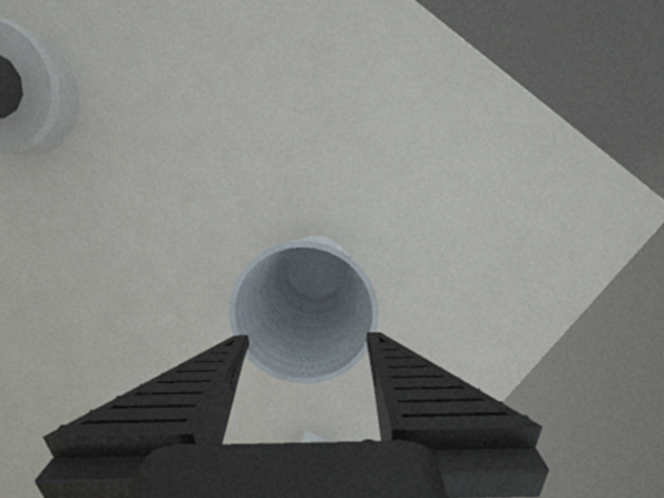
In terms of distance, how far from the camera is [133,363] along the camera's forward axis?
275mm

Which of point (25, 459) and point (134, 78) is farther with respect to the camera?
point (25, 459)

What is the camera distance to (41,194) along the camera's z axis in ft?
0.82

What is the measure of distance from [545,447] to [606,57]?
1.23 m

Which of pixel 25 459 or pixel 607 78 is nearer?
pixel 25 459

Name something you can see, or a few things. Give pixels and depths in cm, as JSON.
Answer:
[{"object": "cup", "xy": [304, 310], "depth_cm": 23.4}]

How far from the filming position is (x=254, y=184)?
247 millimetres

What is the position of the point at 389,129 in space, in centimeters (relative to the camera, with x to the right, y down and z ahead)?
(4.3, -8.9, 23.8)

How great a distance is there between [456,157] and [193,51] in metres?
0.21

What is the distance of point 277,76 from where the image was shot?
233 millimetres

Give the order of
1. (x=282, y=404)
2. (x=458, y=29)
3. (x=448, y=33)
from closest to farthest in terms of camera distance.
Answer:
(x=448, y=33) → (x=282, y=404) → (x=458, y=29)

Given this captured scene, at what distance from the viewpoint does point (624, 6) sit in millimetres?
861

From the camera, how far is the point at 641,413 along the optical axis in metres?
1.07

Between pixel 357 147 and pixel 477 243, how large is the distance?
12.0cm

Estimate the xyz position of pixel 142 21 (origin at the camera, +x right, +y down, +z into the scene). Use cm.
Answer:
(-13.5, -16.2, 22.9)

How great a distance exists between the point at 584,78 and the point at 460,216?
1.00 m

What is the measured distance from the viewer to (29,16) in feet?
0.75

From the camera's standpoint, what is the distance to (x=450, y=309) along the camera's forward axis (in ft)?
0.86
